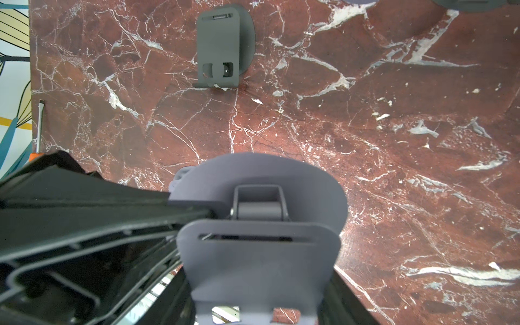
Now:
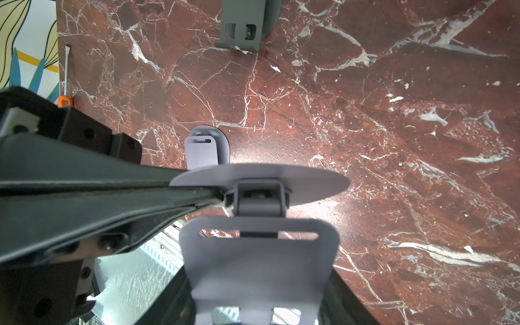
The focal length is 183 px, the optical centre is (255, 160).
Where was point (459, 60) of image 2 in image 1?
[434, 73]
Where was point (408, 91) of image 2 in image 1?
[393, 108]
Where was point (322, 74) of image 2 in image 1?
[304, 101]
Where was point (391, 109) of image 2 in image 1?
[379, 127]
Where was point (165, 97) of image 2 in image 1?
[146, 142]
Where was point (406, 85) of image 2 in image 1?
[389, 102]
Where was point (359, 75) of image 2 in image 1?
[341, 98]
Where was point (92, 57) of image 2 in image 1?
[67, 111]
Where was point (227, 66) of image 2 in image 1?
[207, 104]
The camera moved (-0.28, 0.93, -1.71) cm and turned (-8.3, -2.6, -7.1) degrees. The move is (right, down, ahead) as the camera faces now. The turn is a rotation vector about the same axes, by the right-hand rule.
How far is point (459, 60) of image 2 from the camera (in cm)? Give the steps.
Same point in image 1: (434, 73)
Lens distortion: small, but non-square pixels can throw off triangulation
Depth: about 17.8 cm
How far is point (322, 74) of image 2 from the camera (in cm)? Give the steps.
Same point in image 1: (304, 101)
Lens distortion: small, but non-square pixels can throw off triangulation
Depth: about 22.3 cm
